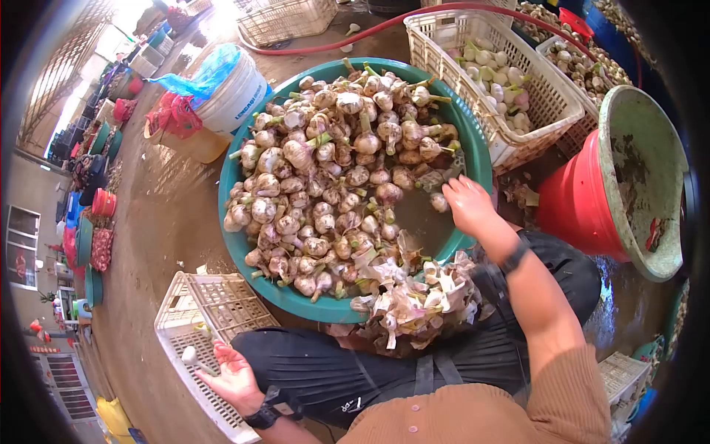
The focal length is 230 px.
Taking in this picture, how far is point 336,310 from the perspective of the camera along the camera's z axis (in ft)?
1.53

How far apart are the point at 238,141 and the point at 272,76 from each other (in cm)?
59.9

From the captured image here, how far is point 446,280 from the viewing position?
400 millimetres

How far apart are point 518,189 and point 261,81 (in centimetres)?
94.9

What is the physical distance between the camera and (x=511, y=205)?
613 millimetres

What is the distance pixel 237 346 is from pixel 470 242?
536 mm

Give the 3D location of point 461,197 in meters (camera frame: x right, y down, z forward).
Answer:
(0.199, -0.049, 0.378)

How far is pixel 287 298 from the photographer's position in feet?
1.66

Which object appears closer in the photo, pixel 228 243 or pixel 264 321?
pixel 228 243

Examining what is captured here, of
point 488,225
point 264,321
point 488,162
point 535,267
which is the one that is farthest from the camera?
point 264,321

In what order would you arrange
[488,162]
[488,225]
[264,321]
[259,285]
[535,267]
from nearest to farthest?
[535,267] → [488,225] → [488,162] → [259,285] → [264,321]

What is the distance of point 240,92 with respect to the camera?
552 mm

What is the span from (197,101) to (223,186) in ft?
0.91

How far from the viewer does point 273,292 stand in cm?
51.7

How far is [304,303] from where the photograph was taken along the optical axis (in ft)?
1.62

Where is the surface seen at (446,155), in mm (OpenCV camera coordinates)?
(240, -174, 521)

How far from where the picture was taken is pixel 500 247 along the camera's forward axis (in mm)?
288

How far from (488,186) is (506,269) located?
24.0 cm

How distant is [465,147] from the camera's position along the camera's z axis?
0.51 metres

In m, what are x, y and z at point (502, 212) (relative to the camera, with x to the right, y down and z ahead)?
(0.495, -0.041, 0.623)

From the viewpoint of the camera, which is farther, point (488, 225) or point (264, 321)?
point (264, 321)

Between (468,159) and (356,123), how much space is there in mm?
294
